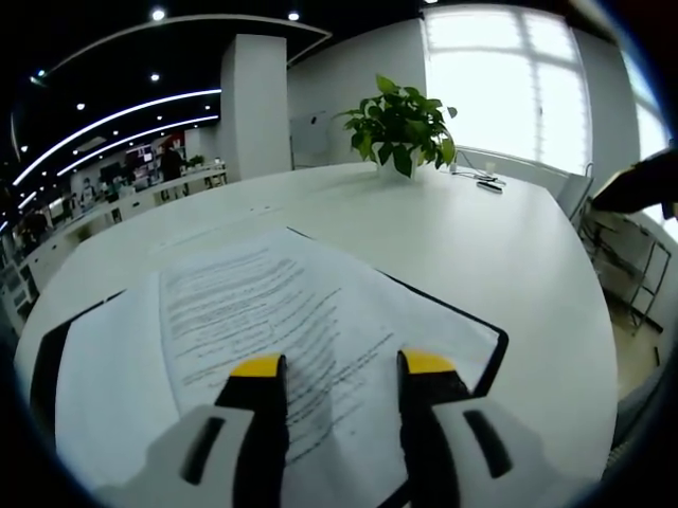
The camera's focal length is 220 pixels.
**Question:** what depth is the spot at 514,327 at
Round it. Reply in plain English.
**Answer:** About 13 cm.

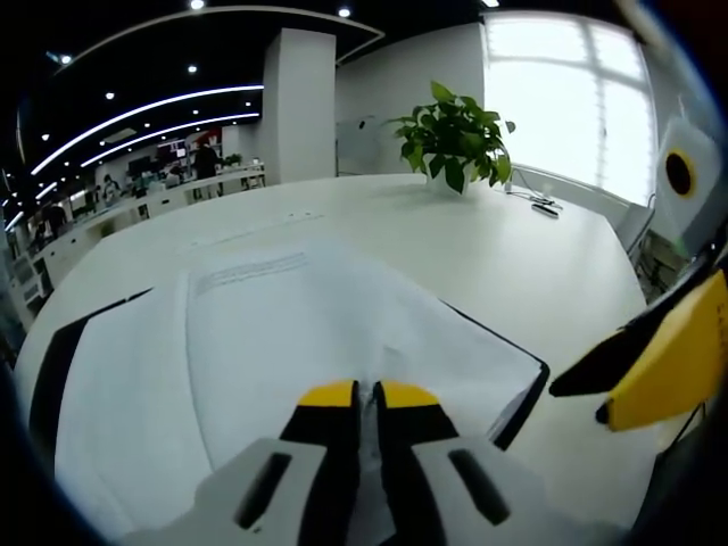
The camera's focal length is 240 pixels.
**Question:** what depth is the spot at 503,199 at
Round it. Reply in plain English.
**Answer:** About 74 cm.

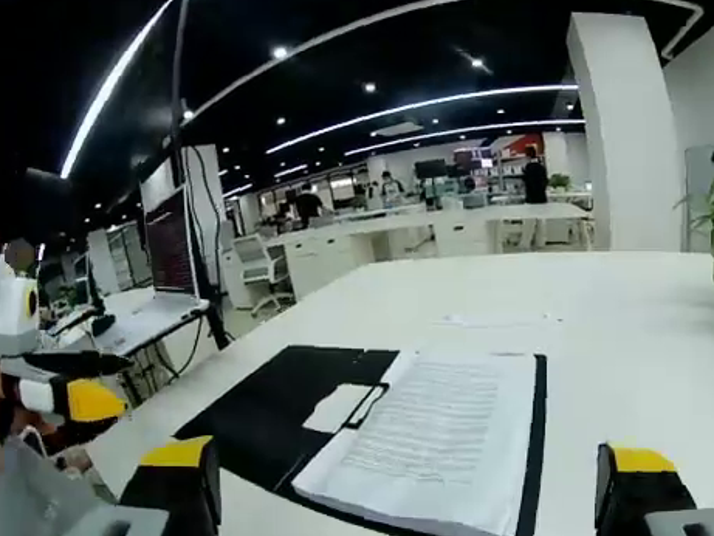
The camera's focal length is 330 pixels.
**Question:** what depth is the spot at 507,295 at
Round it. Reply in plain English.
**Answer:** About 68 cm.

